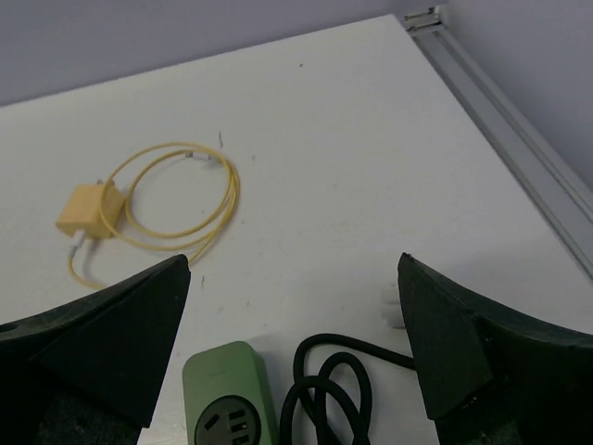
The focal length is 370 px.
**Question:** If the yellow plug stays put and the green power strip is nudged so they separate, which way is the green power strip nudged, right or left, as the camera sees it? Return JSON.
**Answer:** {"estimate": "right"}

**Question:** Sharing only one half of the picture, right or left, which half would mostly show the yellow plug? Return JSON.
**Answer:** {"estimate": "left"}

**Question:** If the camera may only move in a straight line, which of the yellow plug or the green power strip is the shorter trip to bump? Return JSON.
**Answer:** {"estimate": "the green power strip"}

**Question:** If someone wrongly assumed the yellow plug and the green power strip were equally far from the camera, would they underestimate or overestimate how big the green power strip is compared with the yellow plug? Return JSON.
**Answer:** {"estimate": "overestimate"}

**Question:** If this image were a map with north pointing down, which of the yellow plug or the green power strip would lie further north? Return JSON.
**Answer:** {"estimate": "the green power strip"}

